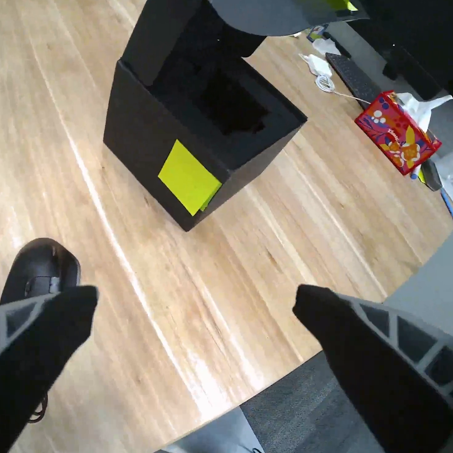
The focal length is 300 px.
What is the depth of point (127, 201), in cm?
44.9
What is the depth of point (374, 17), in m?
1.003
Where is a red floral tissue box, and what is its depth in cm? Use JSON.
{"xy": [386, 125], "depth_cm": 82.5}
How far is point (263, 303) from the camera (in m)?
0.446
